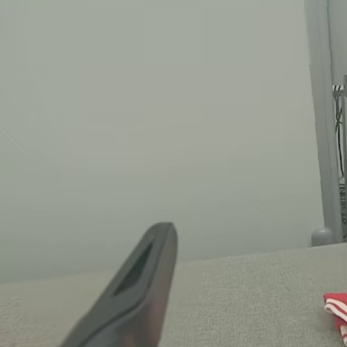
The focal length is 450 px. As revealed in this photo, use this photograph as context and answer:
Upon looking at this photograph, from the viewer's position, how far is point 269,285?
0.426m

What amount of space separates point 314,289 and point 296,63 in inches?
15.08

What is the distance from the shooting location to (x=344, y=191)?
2.355ft

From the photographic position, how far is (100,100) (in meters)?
0.723

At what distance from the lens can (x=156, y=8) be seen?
0.661 m

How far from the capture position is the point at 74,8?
2.217 ft

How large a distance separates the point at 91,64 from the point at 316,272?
0.463 meters

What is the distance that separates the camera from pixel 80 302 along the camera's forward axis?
47.6cm

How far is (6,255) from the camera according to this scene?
0.856 metres

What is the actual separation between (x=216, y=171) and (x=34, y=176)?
301mm

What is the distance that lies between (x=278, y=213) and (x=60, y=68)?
41.9 cm

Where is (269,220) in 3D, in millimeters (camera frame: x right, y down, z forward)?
(168, 82, 760)

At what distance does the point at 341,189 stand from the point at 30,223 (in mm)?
534

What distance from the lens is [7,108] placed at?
0.747 m

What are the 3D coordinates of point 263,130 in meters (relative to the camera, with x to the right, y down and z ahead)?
(0.146, -0.069, 0.704)

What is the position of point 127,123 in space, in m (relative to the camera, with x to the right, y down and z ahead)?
(-0.069, -0.079, 0.732)

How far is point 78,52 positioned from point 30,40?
0.072 metres

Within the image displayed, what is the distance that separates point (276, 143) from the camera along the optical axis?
0.709 m
